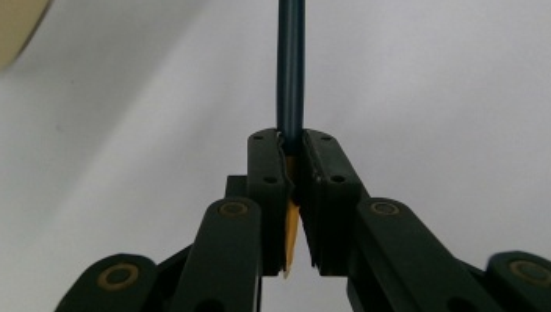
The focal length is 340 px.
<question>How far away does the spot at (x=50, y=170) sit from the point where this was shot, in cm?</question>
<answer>15.3 centimetres</answer>
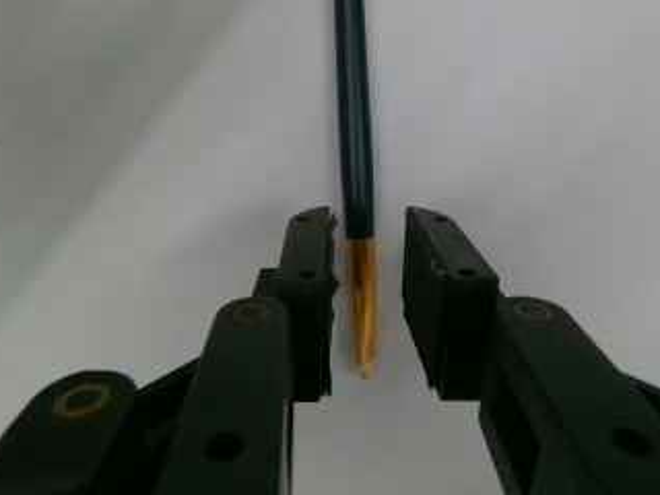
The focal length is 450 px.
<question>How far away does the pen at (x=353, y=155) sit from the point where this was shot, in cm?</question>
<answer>11.3 centimetres</answer>
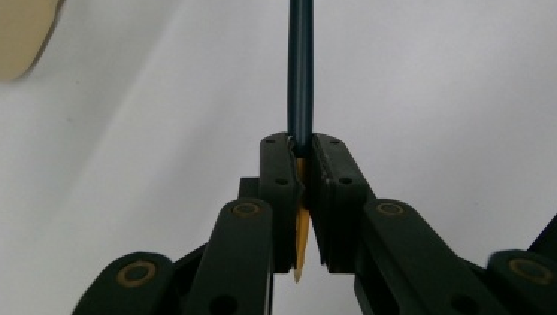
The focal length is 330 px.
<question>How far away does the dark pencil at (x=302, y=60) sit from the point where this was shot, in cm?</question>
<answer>9.1 centimetres</answer>
